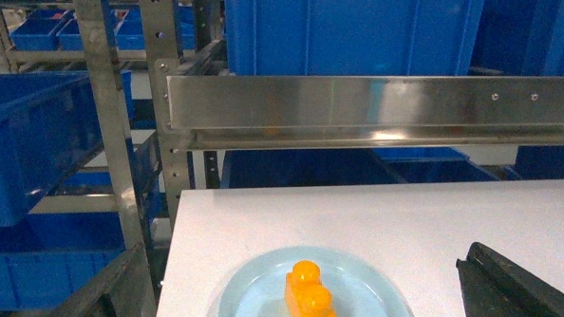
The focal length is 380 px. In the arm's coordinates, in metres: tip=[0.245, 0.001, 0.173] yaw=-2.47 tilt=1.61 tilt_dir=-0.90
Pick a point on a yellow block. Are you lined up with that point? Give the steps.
Yellow block: at (310, 306)
Where the gripper would land if lowered vertically: below the picture
Error right in the picture ≈ 0.025 m
Error up in the picture ≈ 0.157 m
Picture right, in the arm's axes = (cos(yaw), sin(yaw)) = (cos(-2.47), sin(-2.47)) = (-0.783, -0.622)
Picture up, in the arm's axes = (-sin(yaw), cos(yaw)) = (0.622, -0.783)
Move = error right × picture right + error up × picture up = 0.025 × (-0.783, -0.622) + 0.157 × (0.622, -0.783) = (0.078, -0.138) m
Target = tip + move = (0.245, 0.001) + (0.078, -0.138) = (0.323, -0.137) m
Distance to move = √(0.078² + (-0.138)²) = 0.159 m
Lined up (within 0.02 m)? 0.159 ≥ 0.02, so no
